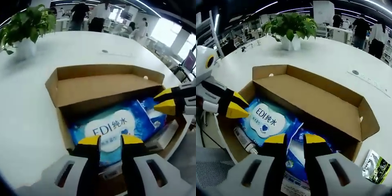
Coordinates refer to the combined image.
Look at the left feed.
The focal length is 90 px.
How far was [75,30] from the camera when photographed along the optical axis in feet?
6.394

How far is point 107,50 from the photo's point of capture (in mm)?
478

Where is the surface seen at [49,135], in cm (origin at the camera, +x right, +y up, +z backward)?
(-12.1, -8.7, -17.0)

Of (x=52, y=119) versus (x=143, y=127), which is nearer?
(x=143, y=127)

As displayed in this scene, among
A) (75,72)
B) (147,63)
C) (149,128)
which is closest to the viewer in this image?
(149,128)

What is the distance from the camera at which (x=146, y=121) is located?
0.579 ft

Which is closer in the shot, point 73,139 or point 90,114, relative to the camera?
point 73,139

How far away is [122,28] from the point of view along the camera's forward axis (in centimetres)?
191.6

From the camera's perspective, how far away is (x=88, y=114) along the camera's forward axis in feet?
0.579

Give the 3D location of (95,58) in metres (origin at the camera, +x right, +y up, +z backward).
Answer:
(-0.016, 0.191, -0.391)

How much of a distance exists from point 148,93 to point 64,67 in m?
0.254

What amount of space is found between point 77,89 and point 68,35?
0.698 meters

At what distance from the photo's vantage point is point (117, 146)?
15.0 centimetres

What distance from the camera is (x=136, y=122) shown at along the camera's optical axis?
17.6 cm

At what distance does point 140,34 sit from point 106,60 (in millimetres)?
3400

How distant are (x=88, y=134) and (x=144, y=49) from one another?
101.3 centimetres

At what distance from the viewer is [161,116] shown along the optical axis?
181mm
